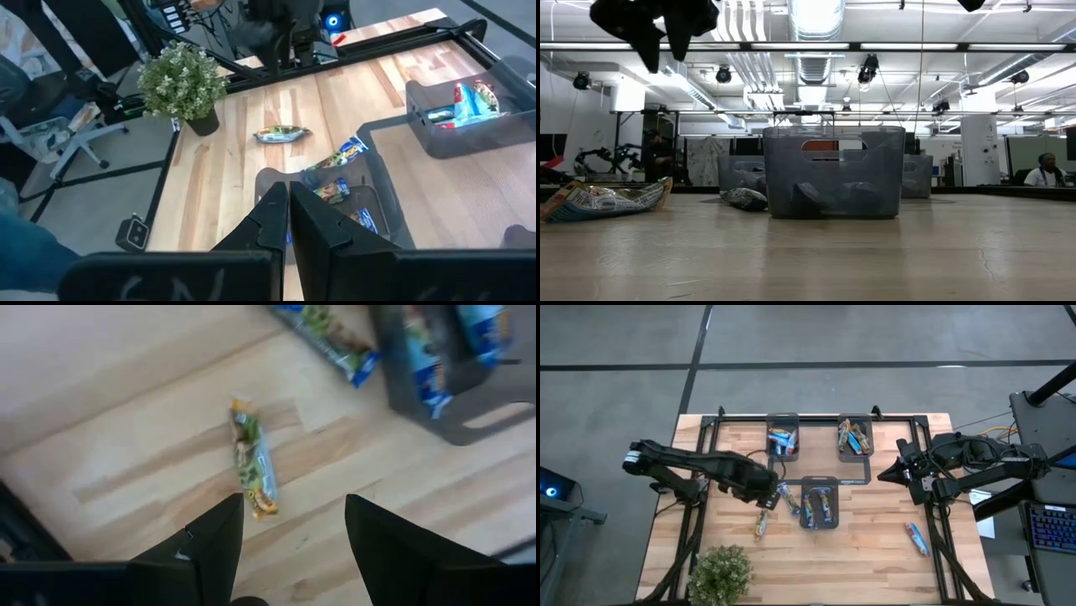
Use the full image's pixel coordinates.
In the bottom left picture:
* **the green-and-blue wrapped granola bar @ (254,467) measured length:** 120 mm
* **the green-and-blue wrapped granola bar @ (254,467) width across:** 35 mm
